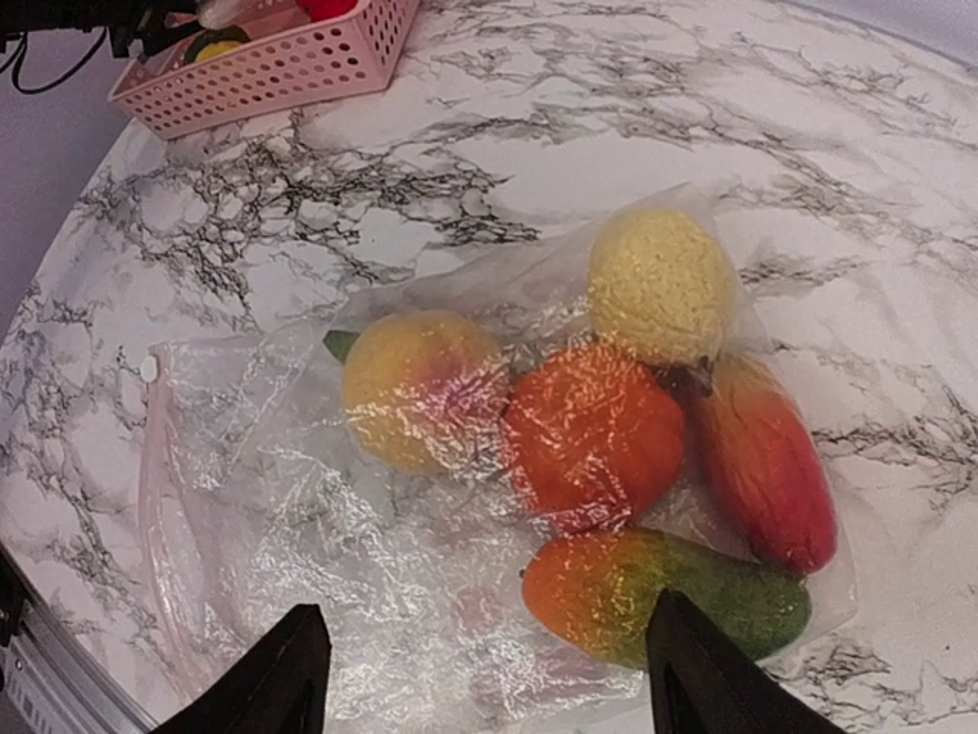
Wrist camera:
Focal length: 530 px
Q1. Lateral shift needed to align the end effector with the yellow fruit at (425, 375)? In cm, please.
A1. 2.3 cm to the left

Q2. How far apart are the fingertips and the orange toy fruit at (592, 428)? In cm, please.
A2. about 11.7 cm

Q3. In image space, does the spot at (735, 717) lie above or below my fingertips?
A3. below

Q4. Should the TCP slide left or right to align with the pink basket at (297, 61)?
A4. left

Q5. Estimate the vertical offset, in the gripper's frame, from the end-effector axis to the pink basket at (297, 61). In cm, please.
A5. 14.3 cm up

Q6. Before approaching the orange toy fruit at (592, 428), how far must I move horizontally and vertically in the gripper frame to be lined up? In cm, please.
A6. 4.2 cm to the right; 2.4 cm down

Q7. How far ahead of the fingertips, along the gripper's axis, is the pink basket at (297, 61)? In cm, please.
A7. about 36.1 cm

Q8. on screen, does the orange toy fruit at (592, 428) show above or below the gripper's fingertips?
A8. above

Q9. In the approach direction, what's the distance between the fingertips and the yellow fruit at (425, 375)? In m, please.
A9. about 0.124 m

